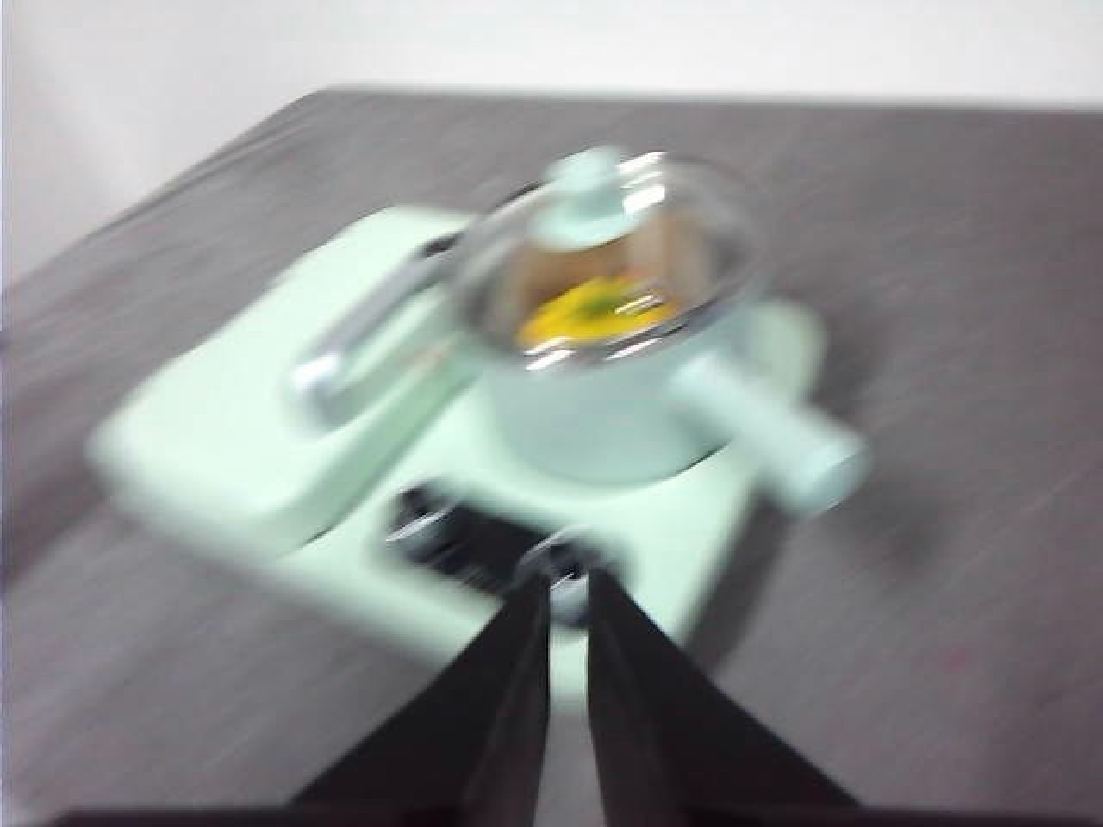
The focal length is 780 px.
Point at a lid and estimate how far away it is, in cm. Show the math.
Position in the image: (623, 254)
Endpoints: (460, 301), (755, 203)
Apparent size = sqrt((755 - 460)^2 + (301 - 203)^2) = 311 px
Physical size ≈ 15.0 cm
Distance from the camera = focal length * physical size / apparent size = 780 * 15.0 / 311 = 37.6 cm
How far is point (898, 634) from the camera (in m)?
0.36
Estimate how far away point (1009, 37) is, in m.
0.64
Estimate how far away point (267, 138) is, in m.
0.96
